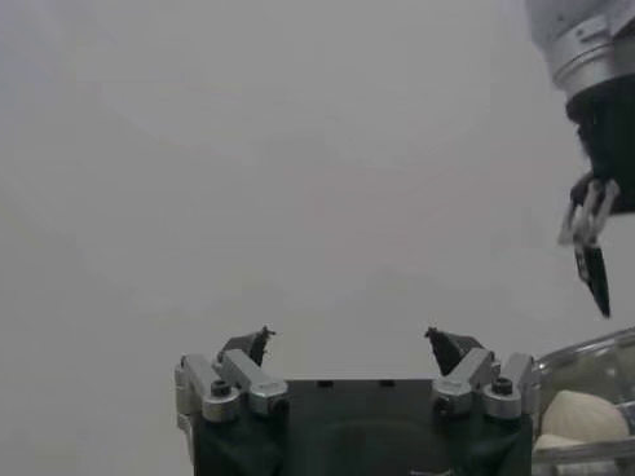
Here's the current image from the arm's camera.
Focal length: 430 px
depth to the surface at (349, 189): 26.7 inches
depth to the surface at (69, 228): 24.4 inches
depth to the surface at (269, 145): 26.6 inches
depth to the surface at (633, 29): 12.2 inches
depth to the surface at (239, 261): 25.2 inches
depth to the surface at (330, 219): 26.2 inches
